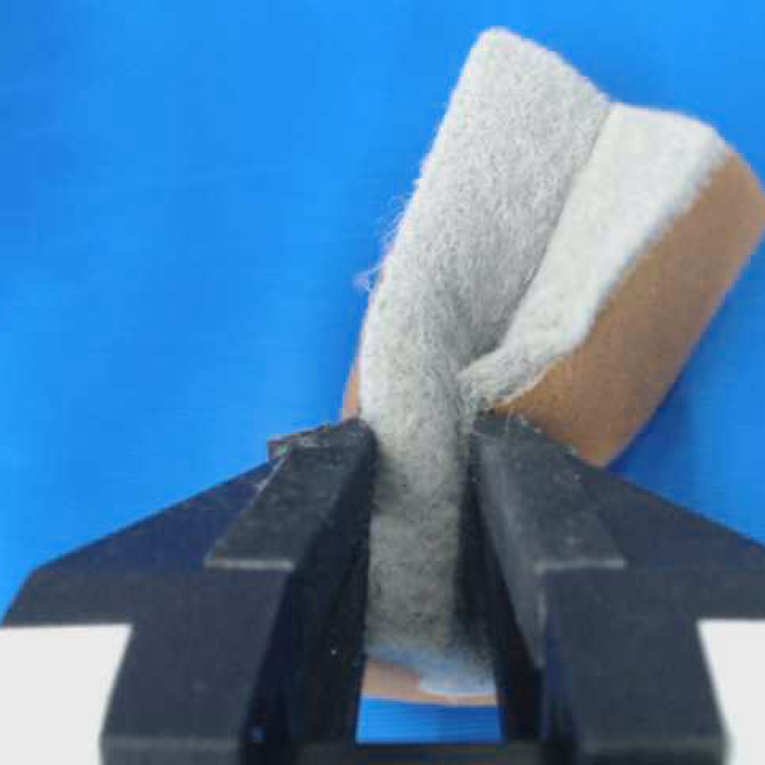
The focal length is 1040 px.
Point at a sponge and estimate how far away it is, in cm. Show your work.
Pixel: (577, 231)
Endpoints: (372, 657), (634, 107)
Size in pixels = sqrt((634 - 372)^2 + (657 - 107)^2) = 609 px
Actual size: about 9.6 cm
Distance = focal length * actual size / size in pixels = 1040 * 9.6 / 609 = 16.4 cm
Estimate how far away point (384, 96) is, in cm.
18.6
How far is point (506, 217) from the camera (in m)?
0.163
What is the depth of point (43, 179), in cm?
18.8
